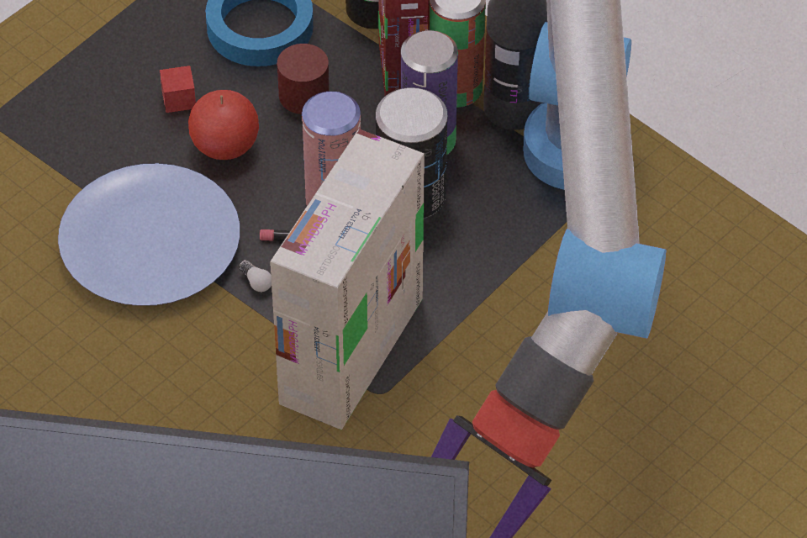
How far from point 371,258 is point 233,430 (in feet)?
0.736

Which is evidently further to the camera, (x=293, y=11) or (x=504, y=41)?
(x=293, y=11)

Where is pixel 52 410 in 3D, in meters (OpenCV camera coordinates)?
(-0.315, 0.127, 2.419)

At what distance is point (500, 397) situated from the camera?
218.2 cm

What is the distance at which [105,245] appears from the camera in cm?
252.9

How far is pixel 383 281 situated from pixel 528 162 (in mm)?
287

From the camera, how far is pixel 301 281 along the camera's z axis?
88.90 inches

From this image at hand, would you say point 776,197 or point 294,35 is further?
point 776,197

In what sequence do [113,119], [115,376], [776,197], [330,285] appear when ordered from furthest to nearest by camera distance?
[776,197] > [113,119] > [115,376] > [330,285]

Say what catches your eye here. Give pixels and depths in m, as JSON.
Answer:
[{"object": "bulb", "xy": [256, 276], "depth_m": 2.487}, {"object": "cylinder", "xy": [301, 76], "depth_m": 2.602}]

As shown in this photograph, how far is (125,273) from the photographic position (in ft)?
8.230

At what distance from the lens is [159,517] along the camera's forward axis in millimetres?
1911

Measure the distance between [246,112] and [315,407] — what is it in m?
0.327

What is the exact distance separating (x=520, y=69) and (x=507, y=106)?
2.18 inches

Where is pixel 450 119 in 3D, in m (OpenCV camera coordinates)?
(0.044, -0.142, 2.560)

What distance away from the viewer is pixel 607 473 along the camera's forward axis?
7.802ft

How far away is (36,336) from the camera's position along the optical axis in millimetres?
2470

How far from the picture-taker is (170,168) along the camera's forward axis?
2.572 m
